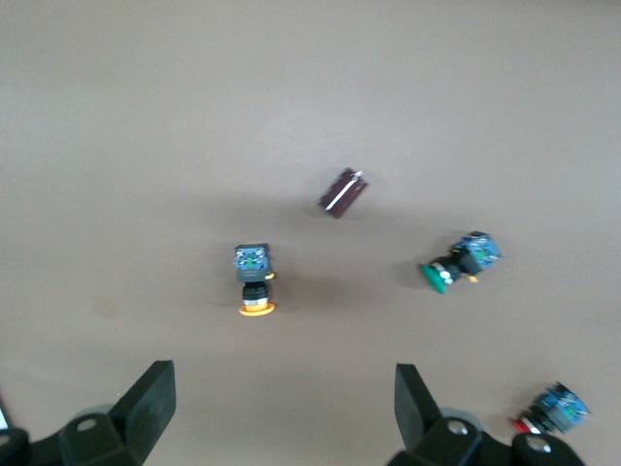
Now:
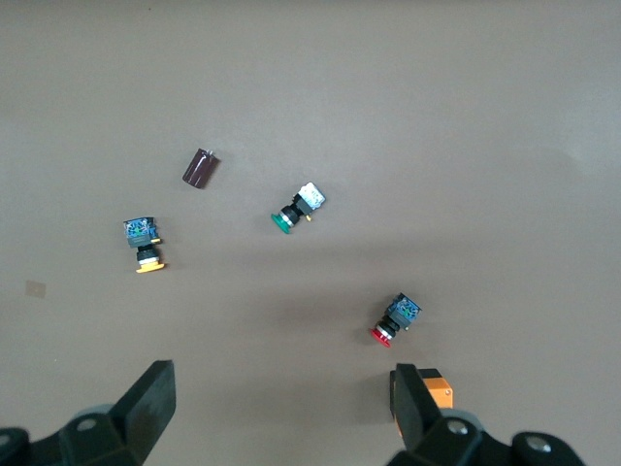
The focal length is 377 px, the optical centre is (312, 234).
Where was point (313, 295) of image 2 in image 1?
[450, 368]
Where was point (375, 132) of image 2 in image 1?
[574, 179]
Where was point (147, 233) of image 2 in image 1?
[262, 267]
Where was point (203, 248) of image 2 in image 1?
[324, 291]
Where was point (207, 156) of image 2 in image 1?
[356, 182]
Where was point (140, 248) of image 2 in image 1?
[248, 283]
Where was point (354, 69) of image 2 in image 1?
[566, 93]
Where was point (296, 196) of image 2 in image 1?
[462, 249]
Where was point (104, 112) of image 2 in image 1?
[227, 99]
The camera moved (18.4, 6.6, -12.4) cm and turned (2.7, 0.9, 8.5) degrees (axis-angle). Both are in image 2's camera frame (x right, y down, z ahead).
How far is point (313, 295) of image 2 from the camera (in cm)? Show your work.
In image 1: (450, 368)
Lens distortion: small
Corrected for the turn = (450, 368) rotated by (-2.7, -0.9, -8.5) degrees = (465, 366)
Shift in x = 465 - 313 = 152 px
Pixels from centre = 465 - 312 = 153 px
Depth = (focal length * move right - pixels from centre * move ahead) / shift = (377 * 18.4 - 153 * (-12.4)) / 152 = (6936.8 - (-1897.2)) / 152 = 8834 / 152 = 58.1 cm
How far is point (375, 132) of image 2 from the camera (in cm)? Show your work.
In image 1: (574, 179)
Lens distortion: small
Corrected for the turn = (574, 179) rotated by (-2.7, -0.9, -8.5) degrees = (554, 161)
Shift in x = 554 - 375 = 179 px
Pixels from centre = 554 - 312 = 242 px
Depth = (focal length * move right - pixels from centre * move ahead) / shift = (377 * 18.4 - 242 * (-12.4)) / 179 = (6936.8 - (-3000.8)) / 179 = 9937.6 / 179 = 55.5 cm
